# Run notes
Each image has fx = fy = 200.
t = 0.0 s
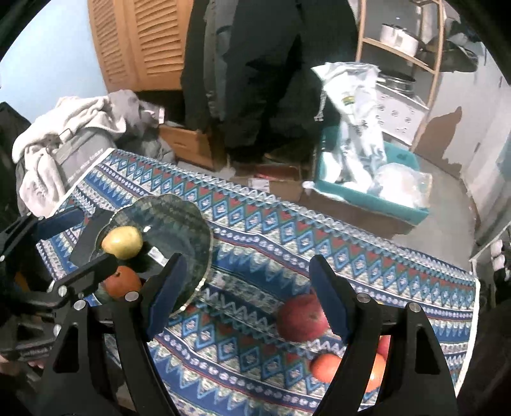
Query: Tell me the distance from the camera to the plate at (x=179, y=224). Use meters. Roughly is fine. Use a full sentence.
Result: The plate at (x=179, y=224) has a depth from the camera of 0.35 meters.
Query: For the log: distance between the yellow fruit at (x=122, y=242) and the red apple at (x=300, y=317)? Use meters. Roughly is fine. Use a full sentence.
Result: The yellow fruit at (x=122, y=242) and the red apple at (x=300, y=317) are 0.30 meters apart.
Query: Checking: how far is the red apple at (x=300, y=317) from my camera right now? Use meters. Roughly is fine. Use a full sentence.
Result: Measured from the camera, the red apple at (x=300, y=317) is 0.21 meters away.
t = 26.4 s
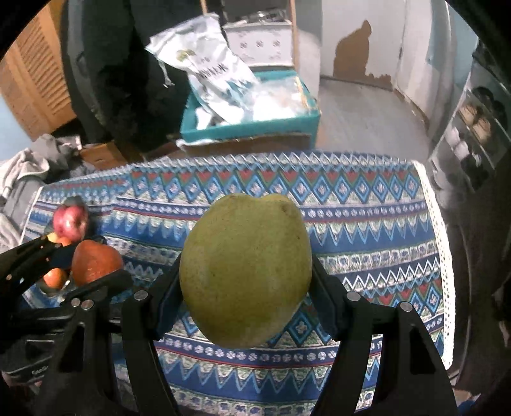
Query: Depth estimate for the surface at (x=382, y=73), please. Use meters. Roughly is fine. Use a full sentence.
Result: The picture puts the surface at (x=382, y=73) at a depth of 1.03 meters.
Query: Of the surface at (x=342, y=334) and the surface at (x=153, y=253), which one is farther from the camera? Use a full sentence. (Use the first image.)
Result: Of the surface at (x=153, y=253) and the surface at (x=342, y=334), the more distant from the viewpoint is the surface at (x=153, y=253).
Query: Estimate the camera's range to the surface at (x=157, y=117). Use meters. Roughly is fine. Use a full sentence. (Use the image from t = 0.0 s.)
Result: The camera sees the surface at (x=157, y=117) at a depth of 0.84 meters.
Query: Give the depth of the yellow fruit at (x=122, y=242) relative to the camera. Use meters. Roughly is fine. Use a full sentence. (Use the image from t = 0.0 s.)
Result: The camera is separated from the yellow fruit at (x=122, y=242) by 0.29 meters.
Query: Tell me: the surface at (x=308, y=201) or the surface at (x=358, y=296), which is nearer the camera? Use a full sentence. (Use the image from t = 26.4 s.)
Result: For the surface at (x=308, y=201) versus the surface at (x=358, y=296), closer to the camera is the surface at (x=358, y=296).
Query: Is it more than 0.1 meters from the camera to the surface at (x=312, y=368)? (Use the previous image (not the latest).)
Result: yes
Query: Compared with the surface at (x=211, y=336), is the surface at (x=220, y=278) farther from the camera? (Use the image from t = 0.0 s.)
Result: yes
